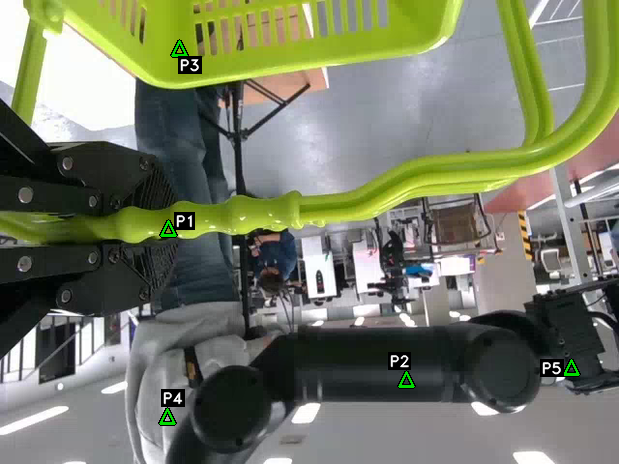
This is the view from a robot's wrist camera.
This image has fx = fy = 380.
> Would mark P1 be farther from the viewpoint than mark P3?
No
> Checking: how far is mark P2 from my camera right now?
14.8 inches
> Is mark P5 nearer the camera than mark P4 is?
Yes
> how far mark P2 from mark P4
34.0 inches
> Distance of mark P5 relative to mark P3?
20.0 inches
